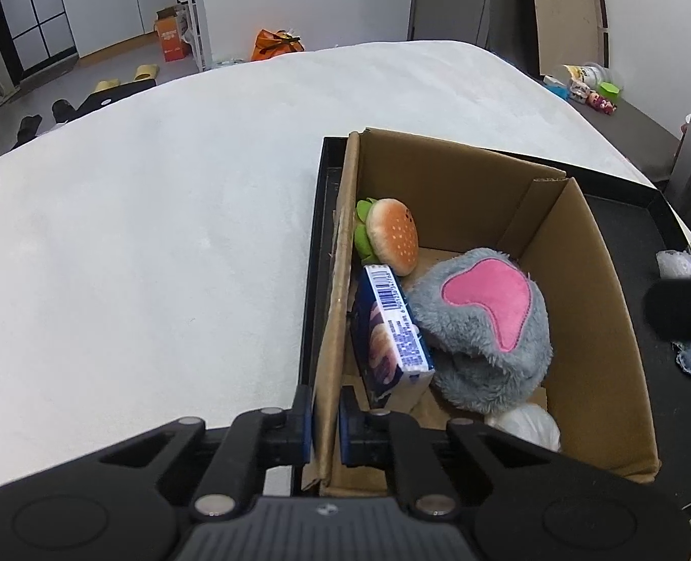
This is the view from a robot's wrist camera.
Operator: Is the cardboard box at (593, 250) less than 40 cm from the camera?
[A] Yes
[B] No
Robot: A
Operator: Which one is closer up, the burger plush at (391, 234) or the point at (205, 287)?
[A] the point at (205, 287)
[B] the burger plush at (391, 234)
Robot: B
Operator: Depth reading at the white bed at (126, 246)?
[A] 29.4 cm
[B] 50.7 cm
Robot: A
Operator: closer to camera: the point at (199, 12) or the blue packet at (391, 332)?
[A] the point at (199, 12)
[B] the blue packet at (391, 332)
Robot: B
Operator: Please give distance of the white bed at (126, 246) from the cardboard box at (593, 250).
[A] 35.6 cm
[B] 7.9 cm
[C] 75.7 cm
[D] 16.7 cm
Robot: A
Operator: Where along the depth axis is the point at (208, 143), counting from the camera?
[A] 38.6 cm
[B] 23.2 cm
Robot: A
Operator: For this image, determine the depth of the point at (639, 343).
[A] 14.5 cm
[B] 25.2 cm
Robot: B
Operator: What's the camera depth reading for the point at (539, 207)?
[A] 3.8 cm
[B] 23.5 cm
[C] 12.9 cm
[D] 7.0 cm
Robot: B
